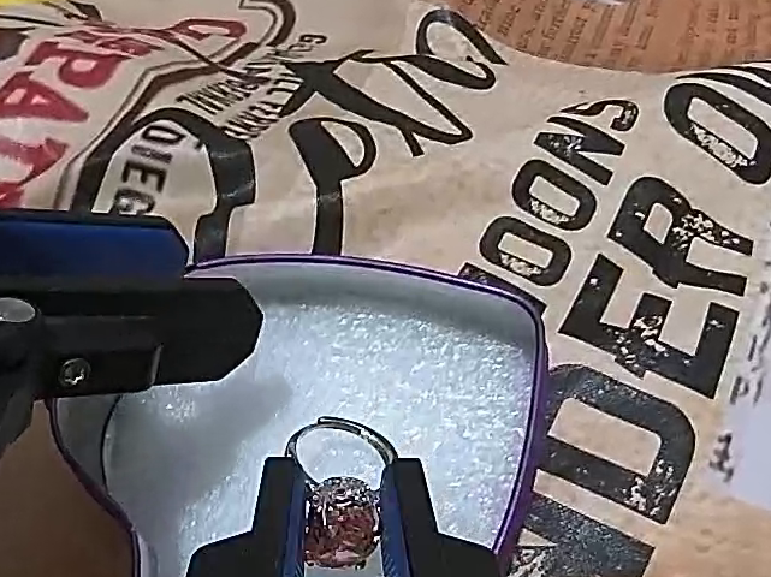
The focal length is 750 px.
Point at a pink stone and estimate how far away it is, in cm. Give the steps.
Location: (342, 523)
Edge pixels: (341, 477), (341, 567)
Apparent size = 567 - 477 = 90 px
Actual size ≈ 1.6 cm
Depth = focal length · actual size / apparent size = 750 · 1.6 / 90 = 13.3 cm
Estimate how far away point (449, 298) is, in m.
0.149
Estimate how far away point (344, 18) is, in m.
0.346
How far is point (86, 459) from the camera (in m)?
0.141
